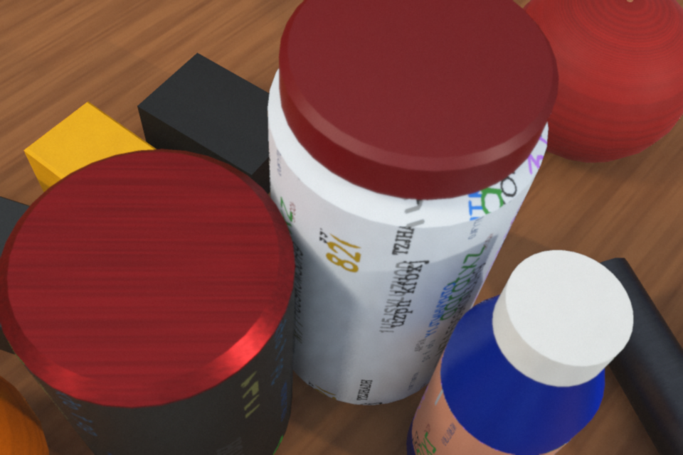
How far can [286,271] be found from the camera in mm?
188

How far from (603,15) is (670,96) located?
4.2cm

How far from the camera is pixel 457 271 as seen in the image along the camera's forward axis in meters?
0.20

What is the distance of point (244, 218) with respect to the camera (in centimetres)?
19.3

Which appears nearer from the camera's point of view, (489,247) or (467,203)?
(467,203)

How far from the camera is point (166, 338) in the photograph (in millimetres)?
175

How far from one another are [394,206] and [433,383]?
7.7 cm

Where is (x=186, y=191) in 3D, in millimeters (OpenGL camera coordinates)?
(-41, 9, -197)

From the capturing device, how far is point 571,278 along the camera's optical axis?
0.585ft

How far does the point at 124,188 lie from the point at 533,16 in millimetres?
196

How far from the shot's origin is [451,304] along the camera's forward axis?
0.22 m

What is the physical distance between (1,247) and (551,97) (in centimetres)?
20.9

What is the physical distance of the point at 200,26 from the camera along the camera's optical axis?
0.38 metres

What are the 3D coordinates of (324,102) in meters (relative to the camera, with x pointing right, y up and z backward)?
(-0.004, 0.028, -0.164)

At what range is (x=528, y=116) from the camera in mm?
165

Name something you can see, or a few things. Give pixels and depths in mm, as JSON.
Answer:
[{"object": "can", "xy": [156, 305], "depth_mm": 179}, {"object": "jar", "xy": [400, 175], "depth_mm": 160}]

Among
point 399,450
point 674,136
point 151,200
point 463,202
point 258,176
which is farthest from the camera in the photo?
point 674,136

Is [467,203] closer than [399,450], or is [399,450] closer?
[467,203]
